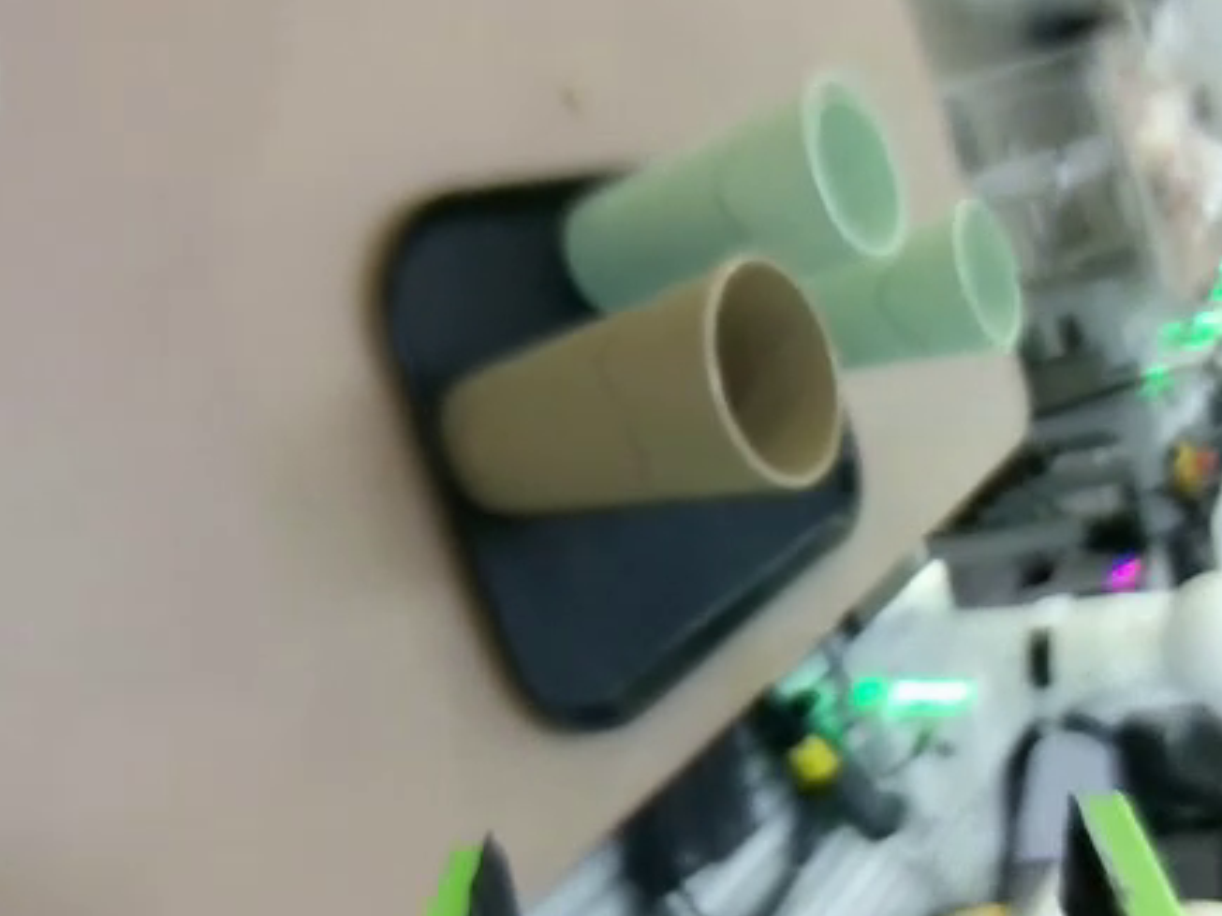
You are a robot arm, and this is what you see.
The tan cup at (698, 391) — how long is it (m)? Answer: Judging from the image, the tan cup at (698, 391) is about 0.163 m long.
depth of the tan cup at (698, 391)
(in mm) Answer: In camera coordinates, the tan cup at (698, 391) has a depth of 346 mm.
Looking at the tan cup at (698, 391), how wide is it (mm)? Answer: The physical width of the tan cup at (698, 391) comes out to 73 mm.
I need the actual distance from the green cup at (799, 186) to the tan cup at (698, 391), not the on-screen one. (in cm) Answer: Measured in 3D, the distance from the green cup at (799, 186) to the tan cup at (698, 391) is 13.5 cm.
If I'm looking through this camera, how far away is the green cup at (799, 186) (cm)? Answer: In camera coordinates, the green cup at (799, 186) has a depth of 43.2 cm.
